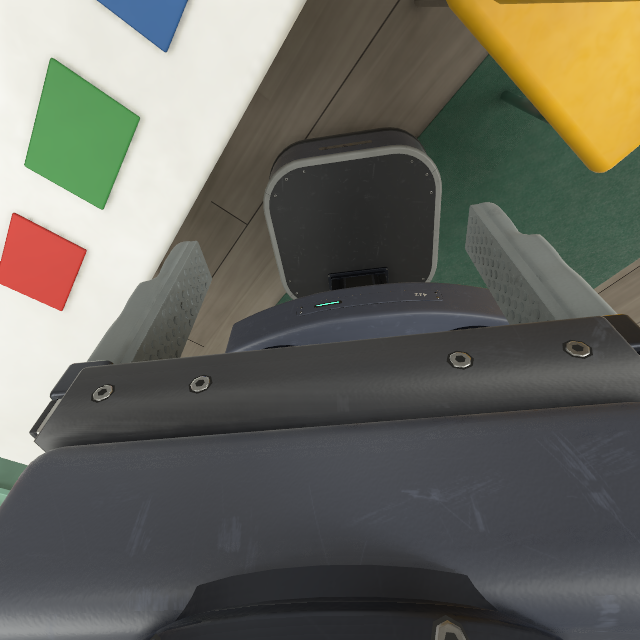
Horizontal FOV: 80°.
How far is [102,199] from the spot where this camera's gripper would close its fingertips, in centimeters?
41.8

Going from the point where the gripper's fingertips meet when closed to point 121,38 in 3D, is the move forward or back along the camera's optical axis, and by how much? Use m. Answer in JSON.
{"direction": "forward", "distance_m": 0.203}

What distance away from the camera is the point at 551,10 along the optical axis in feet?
1.83

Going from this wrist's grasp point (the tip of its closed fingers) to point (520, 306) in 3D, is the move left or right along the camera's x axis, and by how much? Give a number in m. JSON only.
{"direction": "right", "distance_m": 0.054}

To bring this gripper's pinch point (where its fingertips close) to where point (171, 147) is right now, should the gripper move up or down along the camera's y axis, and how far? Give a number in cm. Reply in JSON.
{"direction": "up", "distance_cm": 16.2}

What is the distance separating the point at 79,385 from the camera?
0.08 m

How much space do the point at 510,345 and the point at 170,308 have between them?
10.4cm

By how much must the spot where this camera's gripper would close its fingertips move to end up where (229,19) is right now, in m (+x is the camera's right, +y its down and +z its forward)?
(-0.090, -0.249, 0.194)

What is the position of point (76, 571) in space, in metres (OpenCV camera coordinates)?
(-0.033, 0.034, 0.051)

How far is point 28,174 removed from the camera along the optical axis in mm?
446

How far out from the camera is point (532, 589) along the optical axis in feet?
0.14

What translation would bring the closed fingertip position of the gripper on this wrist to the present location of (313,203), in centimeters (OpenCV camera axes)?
(-2.2, -28.0, 85.3)

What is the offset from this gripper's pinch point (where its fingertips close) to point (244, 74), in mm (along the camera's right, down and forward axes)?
(-81, -215, 221)

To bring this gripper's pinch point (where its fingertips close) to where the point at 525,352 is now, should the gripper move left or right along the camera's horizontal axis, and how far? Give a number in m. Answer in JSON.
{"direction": "right", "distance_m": 0.033}

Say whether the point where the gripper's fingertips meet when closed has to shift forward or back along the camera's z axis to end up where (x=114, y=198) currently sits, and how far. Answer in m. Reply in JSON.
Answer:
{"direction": "forward", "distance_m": 0.304}

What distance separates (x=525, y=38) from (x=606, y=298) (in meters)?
1.30

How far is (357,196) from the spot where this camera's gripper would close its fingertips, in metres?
0.90

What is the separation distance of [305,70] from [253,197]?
0.40 m

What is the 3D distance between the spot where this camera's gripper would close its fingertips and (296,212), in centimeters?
91.0

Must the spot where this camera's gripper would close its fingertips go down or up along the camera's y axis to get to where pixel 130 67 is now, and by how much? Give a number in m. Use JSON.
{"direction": "up", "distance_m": 0.220}
